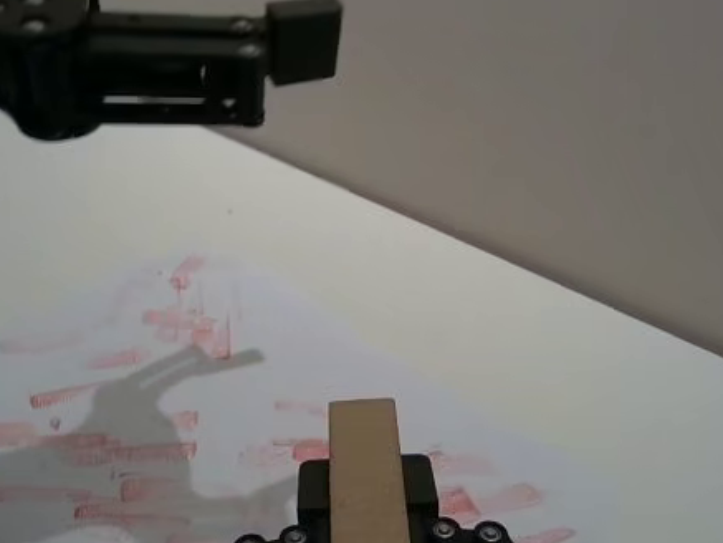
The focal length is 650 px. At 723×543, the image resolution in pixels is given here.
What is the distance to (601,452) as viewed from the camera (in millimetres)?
318

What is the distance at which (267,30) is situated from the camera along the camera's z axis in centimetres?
16.9

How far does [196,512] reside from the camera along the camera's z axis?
0.877 feet

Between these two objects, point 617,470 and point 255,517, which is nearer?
point 255,517

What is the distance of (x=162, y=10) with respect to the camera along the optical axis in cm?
56.1

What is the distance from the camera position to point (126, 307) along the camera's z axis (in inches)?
14.26

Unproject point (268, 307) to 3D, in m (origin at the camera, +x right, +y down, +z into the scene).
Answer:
(-0.054, 0.021, 0.376)

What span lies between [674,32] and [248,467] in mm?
317

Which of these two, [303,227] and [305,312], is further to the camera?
[303,227]

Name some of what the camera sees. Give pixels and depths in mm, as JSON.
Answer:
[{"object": "wooden stamp", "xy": [366, 492], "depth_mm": 148}]

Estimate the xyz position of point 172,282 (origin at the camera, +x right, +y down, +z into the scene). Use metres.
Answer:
(-0.112, 0.007, 0.383)

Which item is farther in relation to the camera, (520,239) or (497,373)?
(520,239)

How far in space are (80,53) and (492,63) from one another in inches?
12.55

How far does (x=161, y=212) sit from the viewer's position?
0.443 meters

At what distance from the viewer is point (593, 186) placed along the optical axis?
414 millimetres

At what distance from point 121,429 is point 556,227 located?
0.297m

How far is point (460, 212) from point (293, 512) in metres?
0.267

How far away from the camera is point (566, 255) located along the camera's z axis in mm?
439
